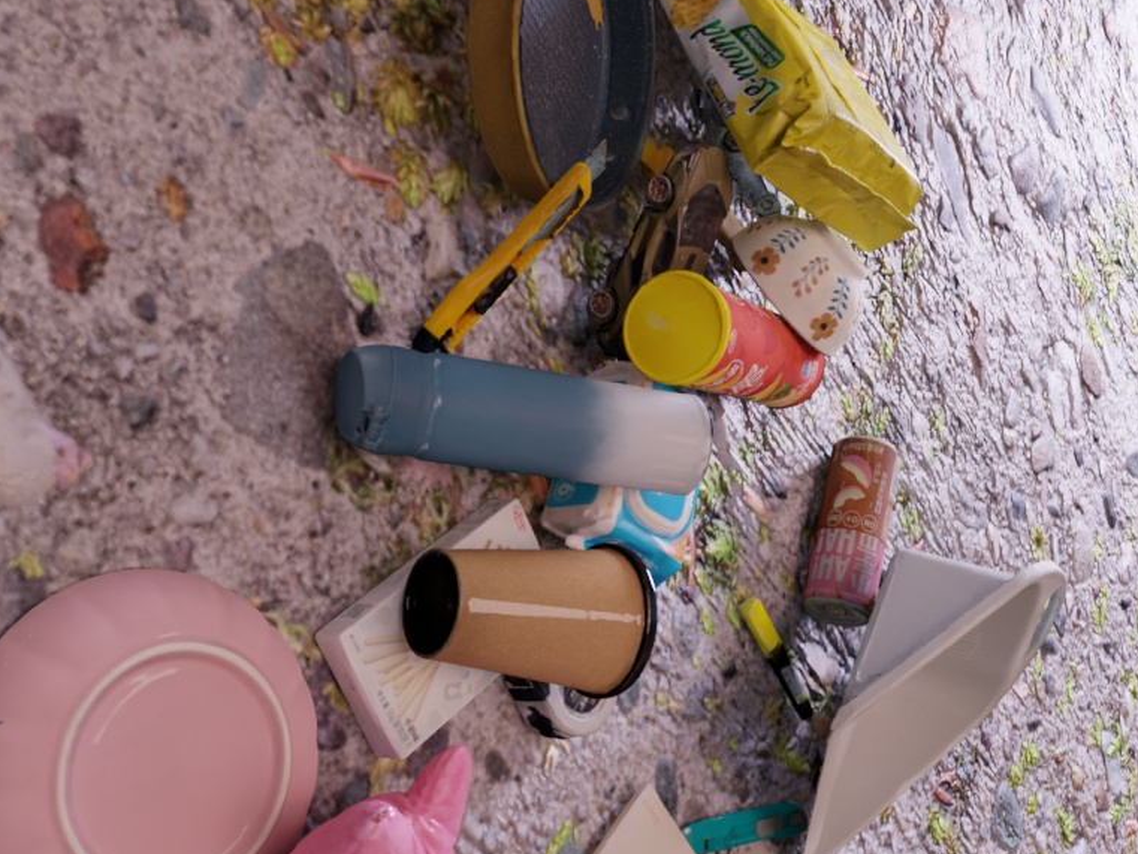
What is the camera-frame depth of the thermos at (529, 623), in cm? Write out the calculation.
Edge pixels: (402, 623), (657, 623)
Physical span across the view ≈ 14.6 cm
Span in pixels = 657 - 402 = 255 px
Focal length ≈ 1370 px
Depth = focal length · physical span / span in pixels = 1370 · 14.6 / 255 = 78.4 cm
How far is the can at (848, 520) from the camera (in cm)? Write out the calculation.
Edge pixels: (870, 437), (832, 625)
Physical span across the view ≈ 15.4 cm
Span in pixels = √((870 - 832)² + (625 - 437)²) = 192 px
Depth = focal length · physical span / span in pixels = 1370 · 15.4 / 192 = 109.9 cm
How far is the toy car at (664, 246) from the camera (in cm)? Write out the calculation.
Edge pixels: (715, 145), (609, 357)
Physical span across the view ≈ 15.8 cm
Span in pixels = √((715 - 609)² + (357 - 145)²) = 237 px
Depth = focal length · physical span / span in pixels = 1370 · 15.8 / 237 = 91.3 cm
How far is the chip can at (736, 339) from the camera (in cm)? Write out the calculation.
Edge pixels: (629, 302), (809, 398)
Physical span across the view ≈ 14.1 cm
Span in pixels = √((809 - 629)² + (398 - 302)²) = 204 px
Depth = focal length · physical span / span in pixels = 1370 · 14.1 / 204 = 94.7 cm
